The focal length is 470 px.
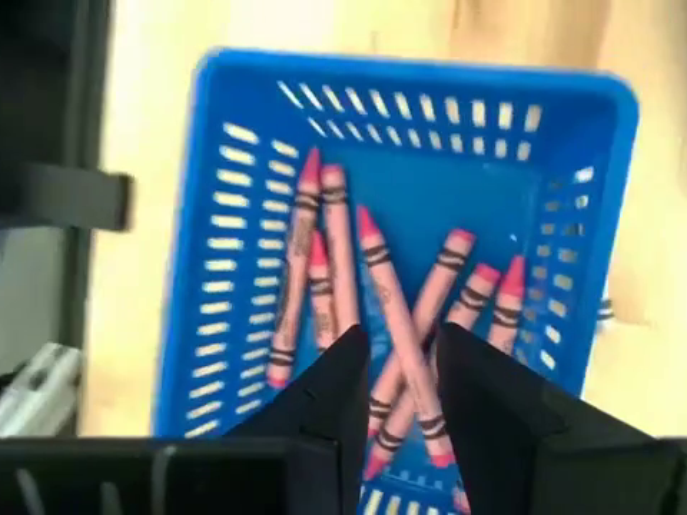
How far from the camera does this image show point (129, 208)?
0.211 m

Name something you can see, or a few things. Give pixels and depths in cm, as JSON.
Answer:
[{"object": "blue tray", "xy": [234, 215], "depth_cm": 15.4}]

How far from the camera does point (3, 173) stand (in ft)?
0.752

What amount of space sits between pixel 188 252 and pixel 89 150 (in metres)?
0.115

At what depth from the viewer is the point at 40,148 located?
0.731ft

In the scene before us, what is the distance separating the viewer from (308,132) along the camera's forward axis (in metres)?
0.164

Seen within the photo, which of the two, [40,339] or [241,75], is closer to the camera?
[241,75]

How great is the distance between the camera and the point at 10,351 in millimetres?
238

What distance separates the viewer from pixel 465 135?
0.460 ft

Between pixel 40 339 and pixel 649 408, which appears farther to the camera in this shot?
pixel 40 339

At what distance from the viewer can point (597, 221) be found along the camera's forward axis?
0.101 meters

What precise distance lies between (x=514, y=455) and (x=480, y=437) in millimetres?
13

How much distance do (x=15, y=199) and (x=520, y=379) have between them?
0.791ft

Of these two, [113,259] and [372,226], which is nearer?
[372,226]

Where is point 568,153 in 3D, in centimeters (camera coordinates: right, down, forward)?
(6.4, -2.9, 12.8)

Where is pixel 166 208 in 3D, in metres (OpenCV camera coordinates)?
(-0.076, -0.021, 0.204)

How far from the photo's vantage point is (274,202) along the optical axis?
0.560ft

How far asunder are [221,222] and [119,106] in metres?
0.103
